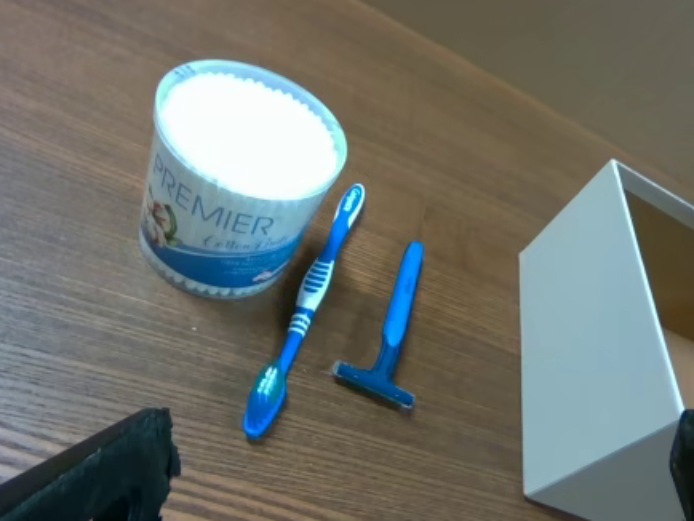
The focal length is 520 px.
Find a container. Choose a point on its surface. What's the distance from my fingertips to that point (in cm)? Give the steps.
Where the fingertips would meet: pixel (421, 435), depth ≈ 9.5 cm
Container: pixel (221, 235), depth ≈ 21.7 cm
Ahead = object depth − fingertip depth = 21.7 − 9.5 = 12.2 cm
Right of the fingertips ≈ -8.5 cm
Down from the fingertips ≈ -4.1 cm
Total distance = √(ahead² + right² + down²) = √(12.2² + (-8.5)² + (-4.1)²) = 15.4 cm
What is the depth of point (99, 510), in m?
0.075
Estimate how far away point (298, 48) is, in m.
0.430
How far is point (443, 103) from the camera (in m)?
0.495
